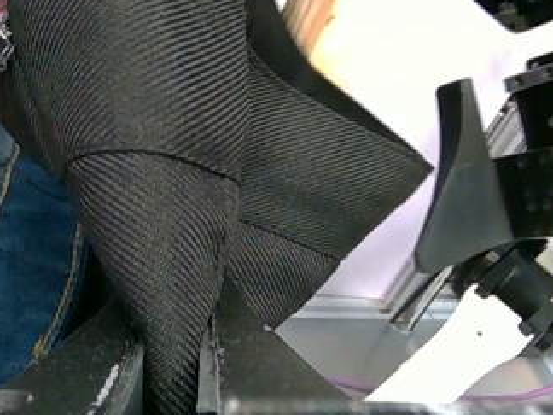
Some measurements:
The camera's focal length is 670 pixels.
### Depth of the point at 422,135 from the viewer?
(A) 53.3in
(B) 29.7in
B

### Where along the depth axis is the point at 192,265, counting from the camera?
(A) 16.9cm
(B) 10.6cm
B

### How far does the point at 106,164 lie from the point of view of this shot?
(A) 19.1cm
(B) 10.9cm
B

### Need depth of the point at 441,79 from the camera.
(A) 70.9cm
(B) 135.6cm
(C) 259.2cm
A

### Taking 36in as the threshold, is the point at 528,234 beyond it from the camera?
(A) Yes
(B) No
B

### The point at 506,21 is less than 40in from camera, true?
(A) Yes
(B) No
A

